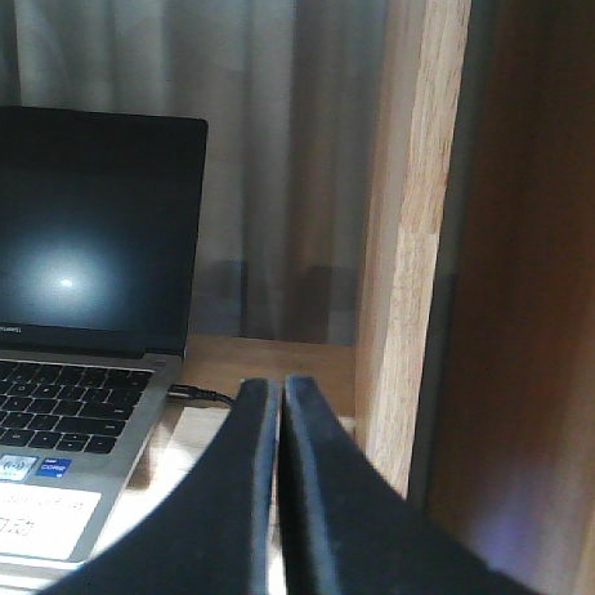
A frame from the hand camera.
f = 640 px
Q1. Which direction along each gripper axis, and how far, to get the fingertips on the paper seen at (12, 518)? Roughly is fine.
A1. Move 15 cm left, 19 cm down and 18 cm forward.

